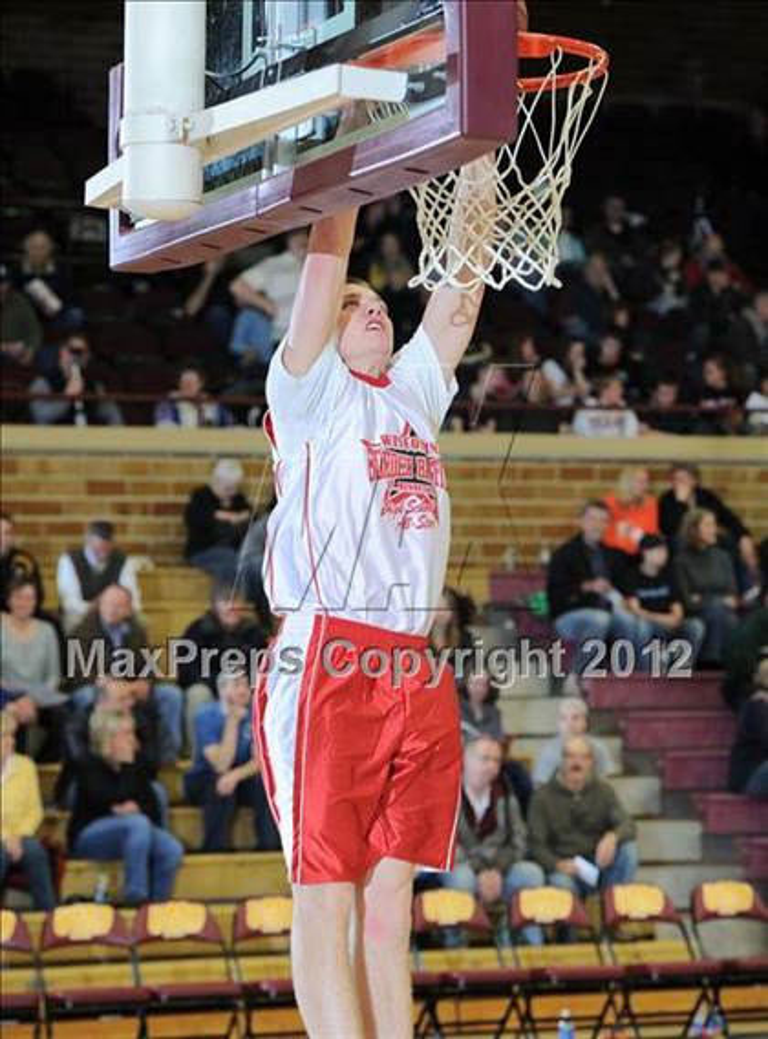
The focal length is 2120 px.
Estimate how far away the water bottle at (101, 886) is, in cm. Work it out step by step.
Opposite edges: (102, 871), (100, 903)
Actual size ≈ 17.0 cm
Size in the image = √((102 − 100)² + (903 − 871)²) = 32 px
Distance = focal length × actual size ÷ size in the image = 2120 × 17.0 ÷ 32 = 1126.2 cm
